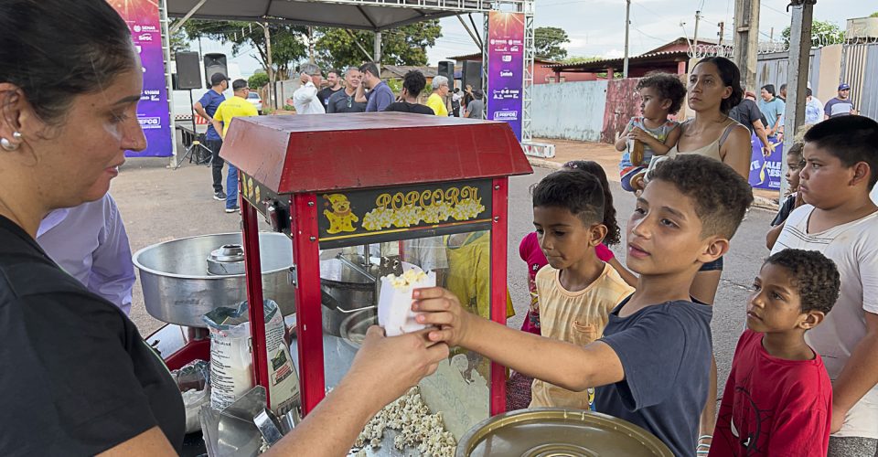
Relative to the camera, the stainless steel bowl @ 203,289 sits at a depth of 2.48 metres.
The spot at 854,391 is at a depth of 2.34 metres.
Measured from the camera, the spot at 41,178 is 1.83 metres away.
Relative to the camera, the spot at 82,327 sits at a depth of 1.77 metres.
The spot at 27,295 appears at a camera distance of 1.76 metres.
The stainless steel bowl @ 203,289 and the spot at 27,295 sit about 0.74 metres from each other.
